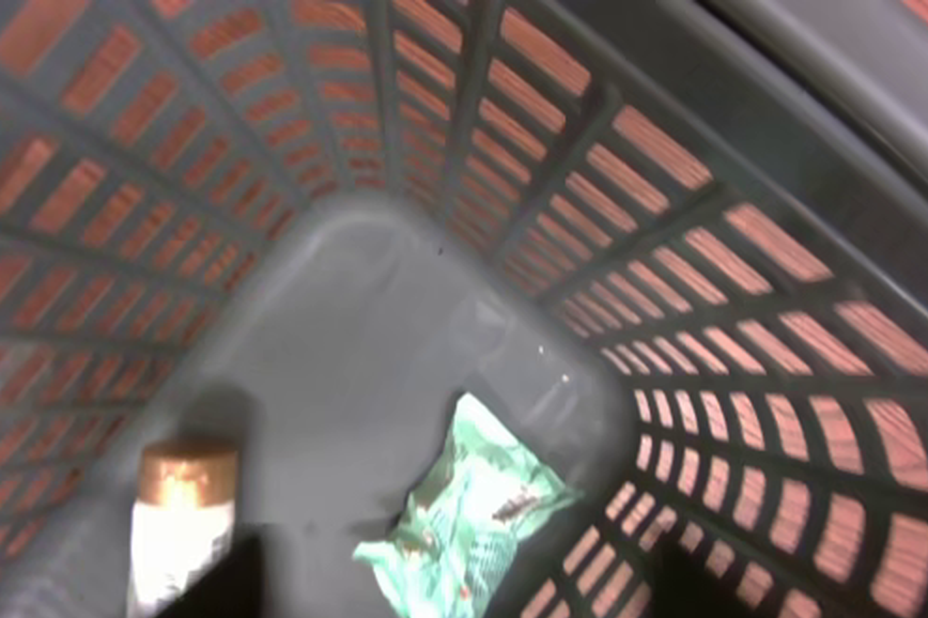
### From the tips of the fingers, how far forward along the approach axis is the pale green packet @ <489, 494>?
190 millimetres in the pointing direction.

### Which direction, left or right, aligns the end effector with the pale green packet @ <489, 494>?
right

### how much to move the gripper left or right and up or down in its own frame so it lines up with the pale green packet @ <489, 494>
It's 23 millimetres right and 149 millimetres down in the gripper's frame.

